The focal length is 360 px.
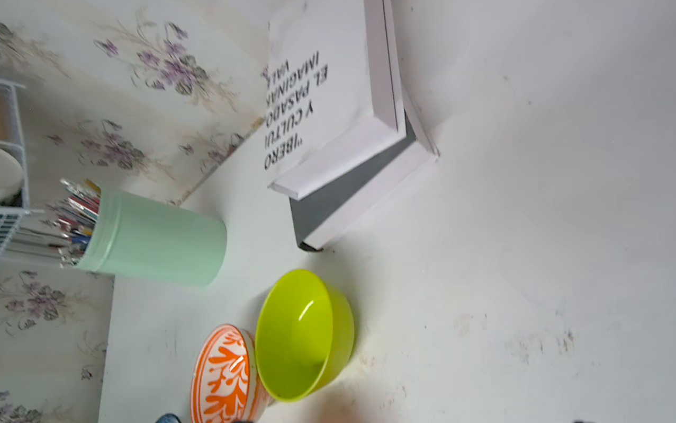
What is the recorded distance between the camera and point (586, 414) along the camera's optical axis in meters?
0.194

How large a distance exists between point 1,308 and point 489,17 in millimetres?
967

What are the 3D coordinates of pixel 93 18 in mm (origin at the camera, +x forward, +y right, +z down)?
(532, -299, -224)

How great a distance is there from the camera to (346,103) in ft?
1.038

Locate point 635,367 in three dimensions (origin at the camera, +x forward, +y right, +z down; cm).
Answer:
(18.2, 18.0, 8.8)

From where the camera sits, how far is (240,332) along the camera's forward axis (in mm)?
380

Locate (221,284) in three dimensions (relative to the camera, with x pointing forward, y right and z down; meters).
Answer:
(0.560, -0.166, 0.103)

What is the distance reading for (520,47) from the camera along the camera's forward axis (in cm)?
30.3

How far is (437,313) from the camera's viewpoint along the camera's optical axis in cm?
28.8

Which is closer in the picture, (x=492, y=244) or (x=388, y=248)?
(x=492, y=244)

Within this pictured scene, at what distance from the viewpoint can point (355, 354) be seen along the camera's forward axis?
33.9 centimetres

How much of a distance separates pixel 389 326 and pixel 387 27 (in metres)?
0.277

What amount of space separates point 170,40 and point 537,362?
58.3 cm

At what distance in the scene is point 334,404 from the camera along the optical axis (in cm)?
34.1

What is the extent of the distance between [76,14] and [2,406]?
2.120 ft

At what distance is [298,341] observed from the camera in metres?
0.377

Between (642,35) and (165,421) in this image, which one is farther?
(165,421)

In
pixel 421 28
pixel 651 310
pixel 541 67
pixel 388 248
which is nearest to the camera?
pixel 651 310

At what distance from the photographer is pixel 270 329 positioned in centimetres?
37.6

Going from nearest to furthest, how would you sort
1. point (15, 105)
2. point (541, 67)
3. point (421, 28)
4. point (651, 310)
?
point (651, 310)
point (541, 67)
point (421, 28)
point (15, 105)

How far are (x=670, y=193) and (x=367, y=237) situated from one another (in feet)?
0.836

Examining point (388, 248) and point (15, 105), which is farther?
point (15, 105)

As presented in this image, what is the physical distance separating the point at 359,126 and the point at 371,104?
21 millimetres
